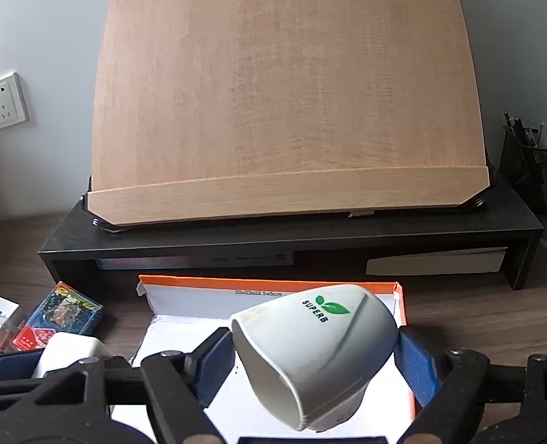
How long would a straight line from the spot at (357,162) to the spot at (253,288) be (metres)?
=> approx 0.141 meters
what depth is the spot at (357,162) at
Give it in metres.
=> Its depth is about 0.326 meters.
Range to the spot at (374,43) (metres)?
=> It's roughly 0.323 meters from the lens.
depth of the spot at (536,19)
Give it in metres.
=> Close to 0.354 meters.
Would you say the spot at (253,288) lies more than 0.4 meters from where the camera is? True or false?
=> false
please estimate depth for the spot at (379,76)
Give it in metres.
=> It's about 0.323 meters away.
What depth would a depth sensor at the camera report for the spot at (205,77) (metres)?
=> 0.343 meters.
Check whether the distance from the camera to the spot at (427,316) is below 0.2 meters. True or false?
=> false
